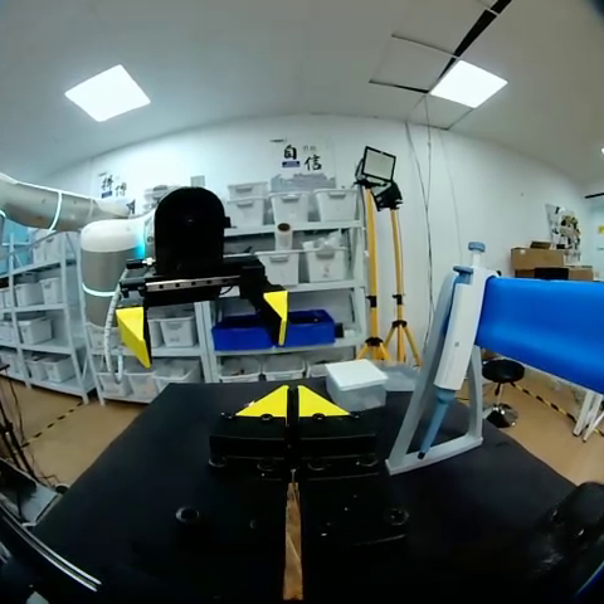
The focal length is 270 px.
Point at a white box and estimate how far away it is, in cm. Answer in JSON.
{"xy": [291, 206], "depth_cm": 181.2}
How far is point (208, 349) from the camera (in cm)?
181.9
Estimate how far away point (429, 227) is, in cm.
236.5
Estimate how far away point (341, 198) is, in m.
1.770
